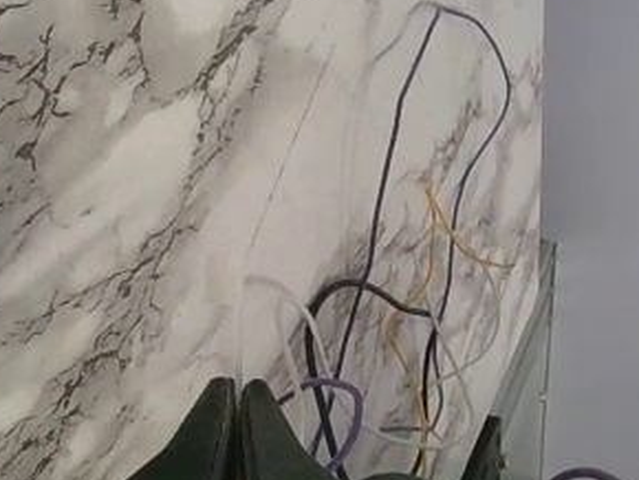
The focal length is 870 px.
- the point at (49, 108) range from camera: 6.4 inches.
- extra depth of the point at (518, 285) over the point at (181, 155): 15.8 inches.
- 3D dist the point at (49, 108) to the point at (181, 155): 1.9 inches.
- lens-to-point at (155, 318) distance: 8.0 inches.
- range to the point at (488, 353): 21.3 inches.
